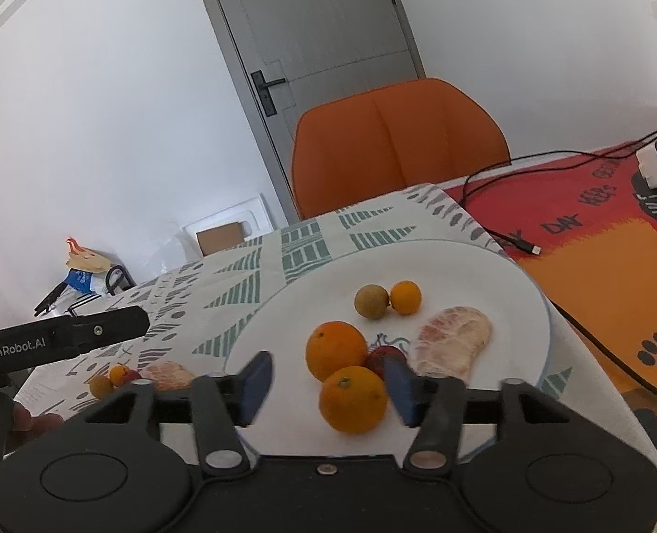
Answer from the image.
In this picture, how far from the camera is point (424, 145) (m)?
Approx. 0.72 m.
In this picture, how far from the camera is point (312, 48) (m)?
Approx. 1.40 m.
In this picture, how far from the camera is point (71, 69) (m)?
Approx. 1.25 m.
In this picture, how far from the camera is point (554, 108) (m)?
Approx. 0.71 m.
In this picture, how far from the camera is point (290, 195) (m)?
Approx. 1.71 m.
